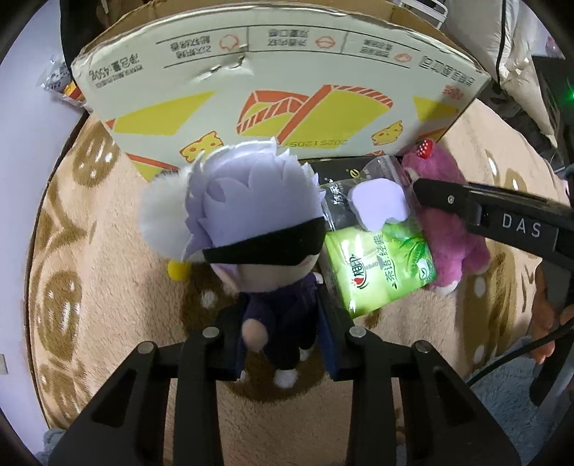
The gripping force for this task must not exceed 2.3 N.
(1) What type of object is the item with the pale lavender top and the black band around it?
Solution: A plush toy
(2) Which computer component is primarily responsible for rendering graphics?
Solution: The graphics processing unit (GPU)
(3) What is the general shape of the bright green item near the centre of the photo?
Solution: Rectangular
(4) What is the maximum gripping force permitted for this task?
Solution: 2.3 N
(5) Let me know the depth of the point at [453, 122]. In centimetres, please.
Solution: 12.4 centimeters
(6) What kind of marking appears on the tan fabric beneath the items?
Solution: Brown spots
(7) In this photo, does the dark navy outfit @ [282, 322] lie less than 5.6 centimeters from the point the shot was taken from? Yes or no?
Solution: no
(8) Which is closer: the point at [312, 371], the point at [362, 55]?
Solution: the point at [362, 55]
